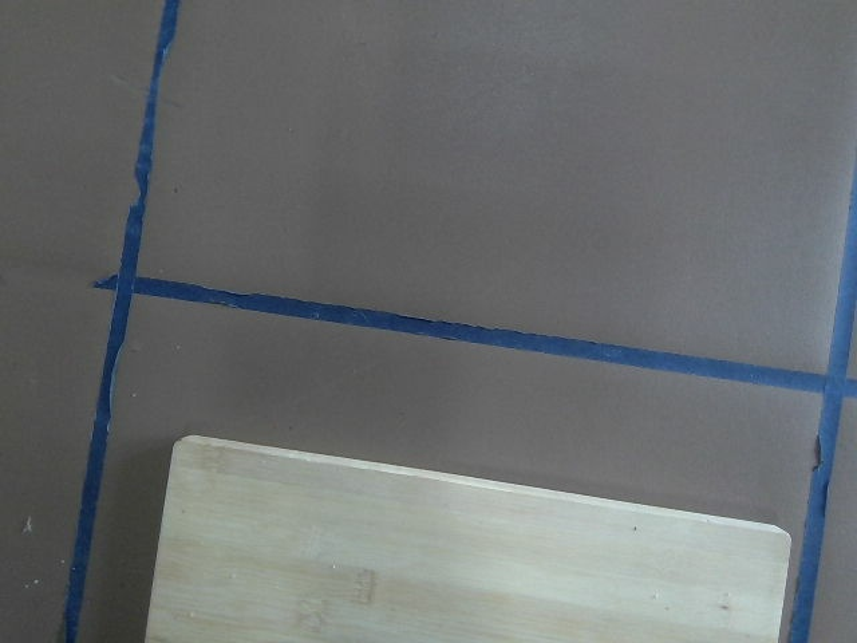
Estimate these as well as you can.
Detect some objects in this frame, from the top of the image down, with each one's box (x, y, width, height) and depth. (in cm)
- blue tape: [63, 0, 118, 643]; 36.4 cm
- blue tape: [790, 163, 67, 480]; 34.0 cm
- blue tape: [134, 277, 691, 115]; 34.6 cm
- wooden cutting board: [146, 437, 644, 206]; 33.7 cm

